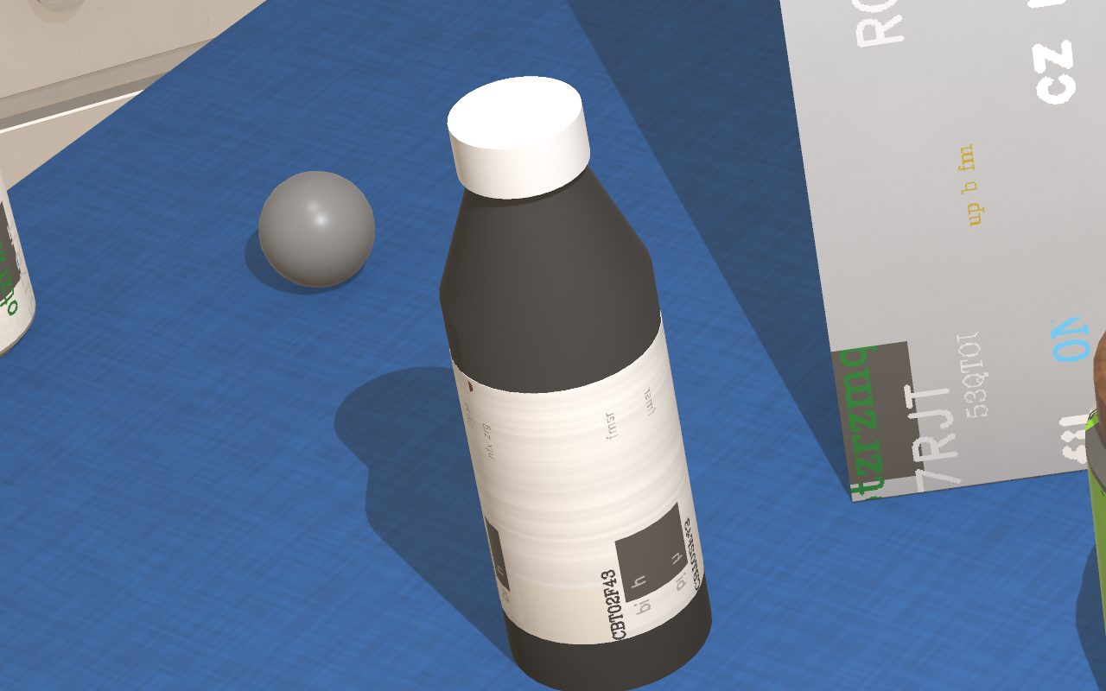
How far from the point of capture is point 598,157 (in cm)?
124.8

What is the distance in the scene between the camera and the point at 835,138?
103.8 centimetres

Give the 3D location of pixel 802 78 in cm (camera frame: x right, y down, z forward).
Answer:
(5.7, -6.1, 102.9)

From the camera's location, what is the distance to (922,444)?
108.7 centimetres

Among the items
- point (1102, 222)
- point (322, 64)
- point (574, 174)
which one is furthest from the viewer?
point (322, 64)

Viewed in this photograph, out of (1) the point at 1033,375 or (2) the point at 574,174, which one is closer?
(2) the point at 574,174

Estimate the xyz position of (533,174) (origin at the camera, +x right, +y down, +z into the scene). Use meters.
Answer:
(-0.004, -0.037, 0.982)

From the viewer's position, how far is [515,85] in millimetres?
1000

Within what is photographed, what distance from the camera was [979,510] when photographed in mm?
1087

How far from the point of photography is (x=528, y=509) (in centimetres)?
102.4

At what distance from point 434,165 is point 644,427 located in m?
0.256

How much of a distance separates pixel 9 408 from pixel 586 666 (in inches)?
8.49

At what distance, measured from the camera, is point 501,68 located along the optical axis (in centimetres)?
129.6

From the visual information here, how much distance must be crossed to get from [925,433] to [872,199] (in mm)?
68

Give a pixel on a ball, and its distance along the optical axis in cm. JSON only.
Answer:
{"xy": [316, 229], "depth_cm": 119.4}

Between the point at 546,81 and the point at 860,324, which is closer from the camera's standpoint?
the point at 546,81

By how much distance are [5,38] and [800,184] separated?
34.16 inches

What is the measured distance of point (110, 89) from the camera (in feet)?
6.769
